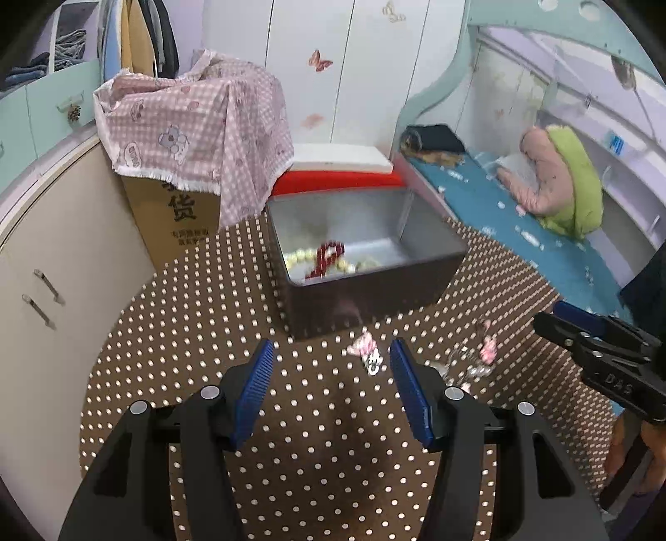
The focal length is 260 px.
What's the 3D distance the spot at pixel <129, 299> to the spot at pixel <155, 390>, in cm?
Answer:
83.8
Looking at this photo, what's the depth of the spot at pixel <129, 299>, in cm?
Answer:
72.0
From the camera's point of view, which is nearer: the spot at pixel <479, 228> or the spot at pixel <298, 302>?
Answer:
spot at pixel <298, 302>
